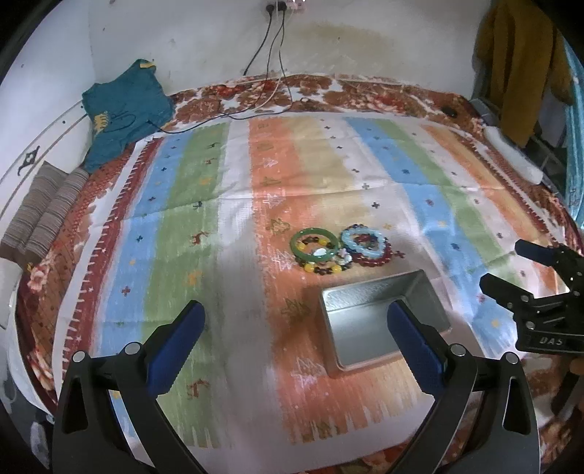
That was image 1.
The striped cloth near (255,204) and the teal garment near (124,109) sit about 31 inches from each other.
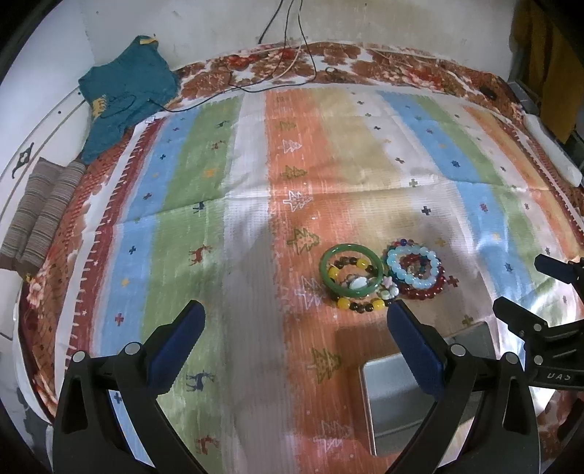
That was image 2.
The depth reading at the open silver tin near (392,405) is 7 inches.
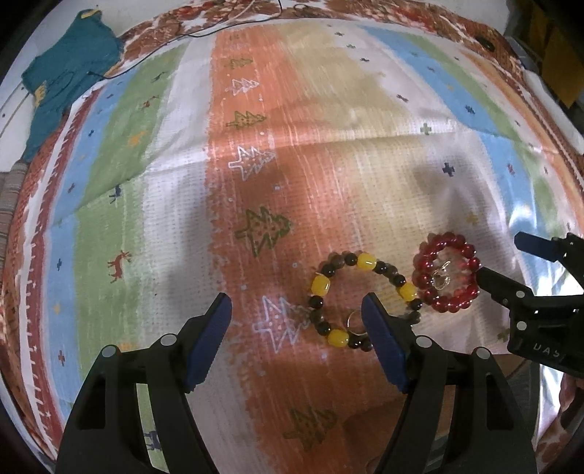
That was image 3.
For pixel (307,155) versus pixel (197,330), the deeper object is pixel (307,155).
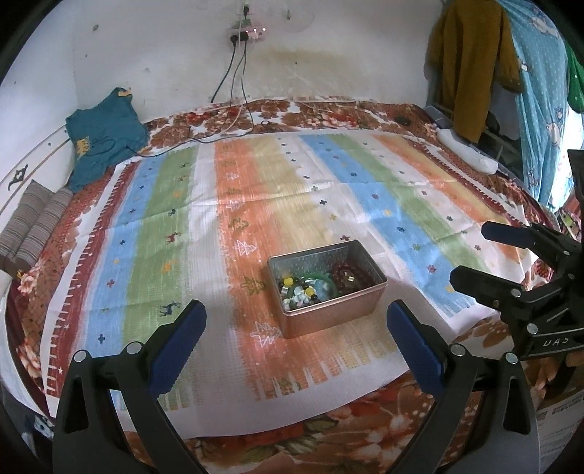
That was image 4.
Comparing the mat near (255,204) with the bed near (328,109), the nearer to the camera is the mat.
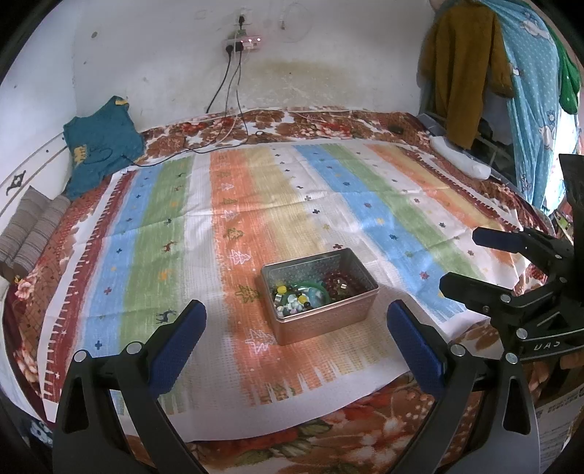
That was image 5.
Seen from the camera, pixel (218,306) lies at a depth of 12 inches.
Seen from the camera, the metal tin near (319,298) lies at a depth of 13 inches.
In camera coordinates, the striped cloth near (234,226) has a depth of 18 inches.
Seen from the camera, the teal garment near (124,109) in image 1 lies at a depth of 23 inches.
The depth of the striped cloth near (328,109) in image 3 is 8 inches.
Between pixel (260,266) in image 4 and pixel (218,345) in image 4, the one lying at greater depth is pixel (260,266) in image 4.
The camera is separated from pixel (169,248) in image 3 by 6 inches.
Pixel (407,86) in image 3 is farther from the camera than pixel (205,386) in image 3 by 4 inches.
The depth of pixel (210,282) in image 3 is 6 inches.
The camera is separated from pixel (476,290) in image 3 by 6 inches.
